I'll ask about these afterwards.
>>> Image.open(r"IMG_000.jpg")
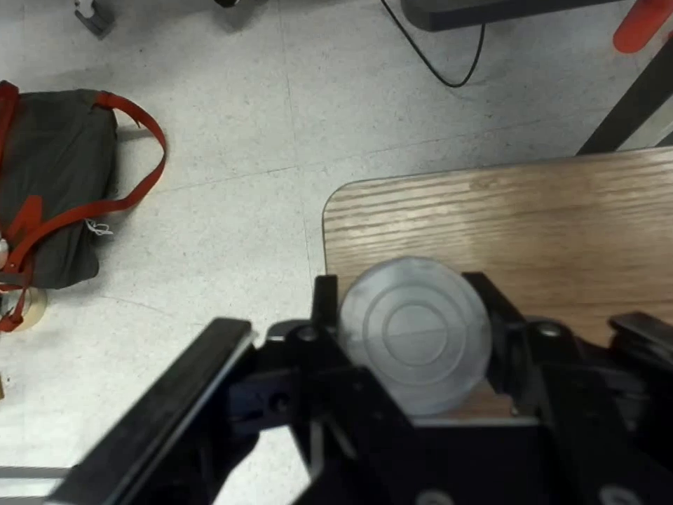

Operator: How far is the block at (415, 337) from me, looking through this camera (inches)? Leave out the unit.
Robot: 5.8
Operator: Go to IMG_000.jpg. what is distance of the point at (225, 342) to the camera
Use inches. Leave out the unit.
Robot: 4.6
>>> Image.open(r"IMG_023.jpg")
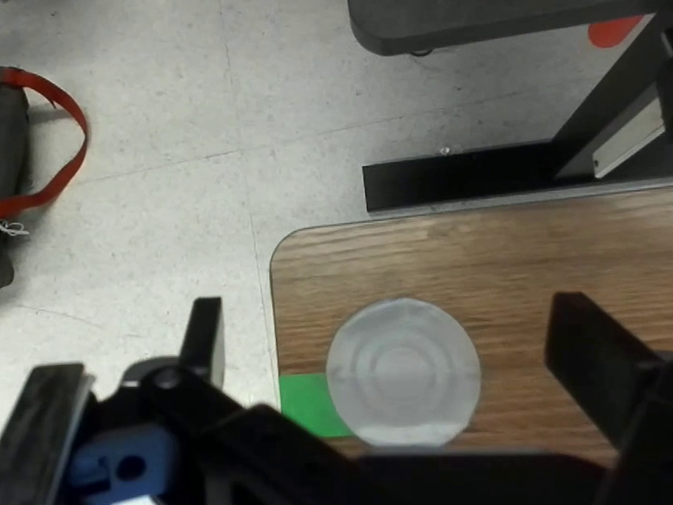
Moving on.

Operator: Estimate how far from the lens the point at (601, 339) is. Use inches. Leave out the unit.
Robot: 5.6
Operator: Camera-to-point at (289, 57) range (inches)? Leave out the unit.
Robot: 38.5
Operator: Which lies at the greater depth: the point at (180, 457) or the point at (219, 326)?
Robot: point at (219, 326)
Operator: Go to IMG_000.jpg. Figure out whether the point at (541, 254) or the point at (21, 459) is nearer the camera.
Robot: point at (541, 254)
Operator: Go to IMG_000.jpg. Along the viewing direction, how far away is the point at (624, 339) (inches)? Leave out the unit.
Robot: 4.9
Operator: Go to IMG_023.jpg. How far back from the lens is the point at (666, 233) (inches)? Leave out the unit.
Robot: 9.1
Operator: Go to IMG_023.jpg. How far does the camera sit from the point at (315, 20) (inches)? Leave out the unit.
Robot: 38.7
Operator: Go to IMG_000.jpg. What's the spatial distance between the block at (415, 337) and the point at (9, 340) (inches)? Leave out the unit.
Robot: 43.9
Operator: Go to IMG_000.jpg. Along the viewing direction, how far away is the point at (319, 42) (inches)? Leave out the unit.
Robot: 39.6
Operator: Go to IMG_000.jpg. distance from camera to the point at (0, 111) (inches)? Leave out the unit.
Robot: 35.7
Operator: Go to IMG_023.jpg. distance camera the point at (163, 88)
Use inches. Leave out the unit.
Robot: 39.3
